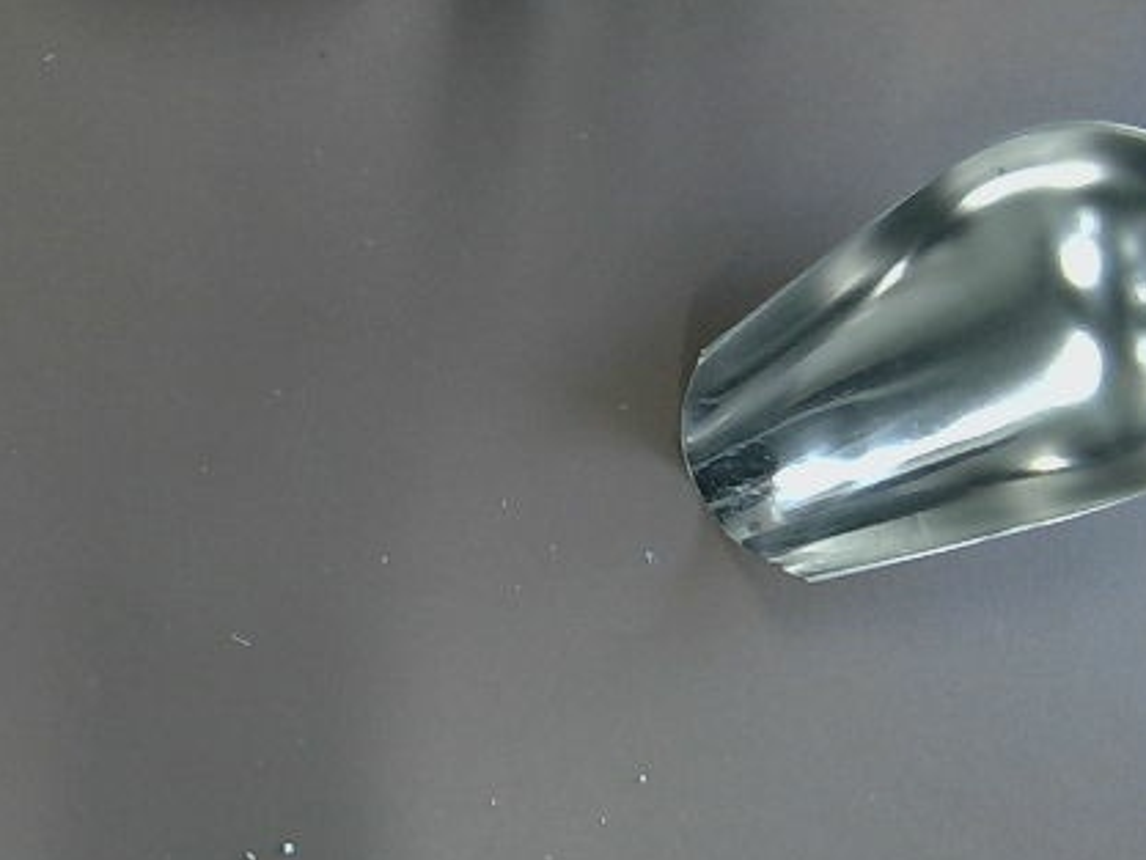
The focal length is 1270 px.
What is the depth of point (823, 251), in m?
0.361
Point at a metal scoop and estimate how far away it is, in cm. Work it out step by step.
Pixel: (971, 355)
Opposite edges: (978, 155), (1081, 514)
Size in pixels = √((1081 − 978)² + (514 − 155)²) = 373 px
Actual size ≈ 9.7 cm
Distance from the camera = focal length × actual size / size in pixels = 1270 × 9.7 / 373 = 33.0 cm
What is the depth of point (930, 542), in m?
0.343
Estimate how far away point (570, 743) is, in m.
0.361
